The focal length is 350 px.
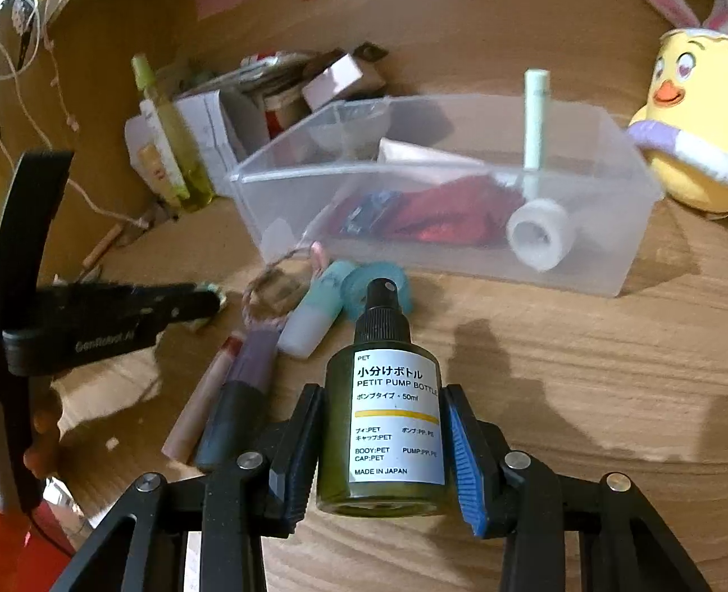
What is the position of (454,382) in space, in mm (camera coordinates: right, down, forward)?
(42, 40, 157)

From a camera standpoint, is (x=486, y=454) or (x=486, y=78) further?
(x=486, y=78)

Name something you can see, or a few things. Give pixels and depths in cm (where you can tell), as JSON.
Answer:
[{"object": "clear bin", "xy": [583, 268]}, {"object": "green pump bottle", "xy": [386, 420], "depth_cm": 8.8}]

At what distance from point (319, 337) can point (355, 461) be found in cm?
10.8

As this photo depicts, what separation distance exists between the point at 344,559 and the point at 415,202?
0.567 ft

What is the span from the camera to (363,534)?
114 millimetres

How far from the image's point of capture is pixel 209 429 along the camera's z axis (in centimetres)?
13.6

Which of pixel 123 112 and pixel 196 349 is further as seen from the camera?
pixel 123 112

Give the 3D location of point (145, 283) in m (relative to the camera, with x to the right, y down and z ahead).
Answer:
(-0.218, -0.014, 0.298)

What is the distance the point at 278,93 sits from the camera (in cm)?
32.9

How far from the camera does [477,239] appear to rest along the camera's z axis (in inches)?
7.17

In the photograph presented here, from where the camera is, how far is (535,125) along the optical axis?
18.5 centimetres

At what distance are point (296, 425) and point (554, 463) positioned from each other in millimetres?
106

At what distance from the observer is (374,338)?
0.112m

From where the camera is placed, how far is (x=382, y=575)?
3.92 inches

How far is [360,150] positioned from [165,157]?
9.18 inches

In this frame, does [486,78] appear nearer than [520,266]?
No

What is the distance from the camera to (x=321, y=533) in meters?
0.117
